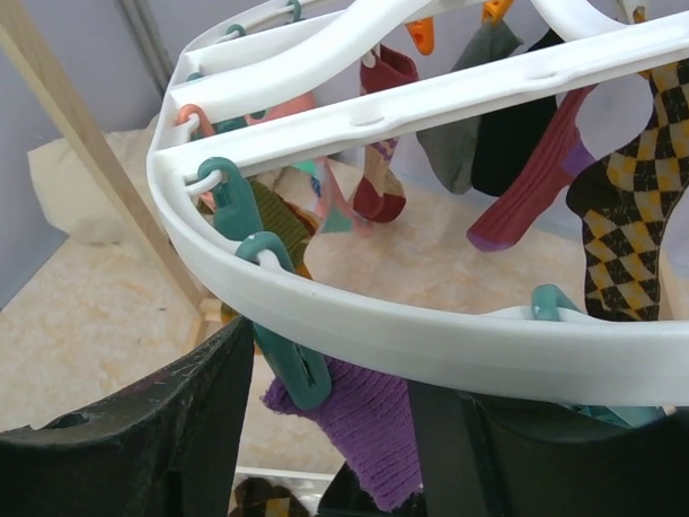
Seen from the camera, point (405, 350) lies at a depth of 9.2 cm.
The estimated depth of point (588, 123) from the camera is 57.6 cm.
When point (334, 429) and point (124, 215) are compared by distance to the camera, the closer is point (334, 429).
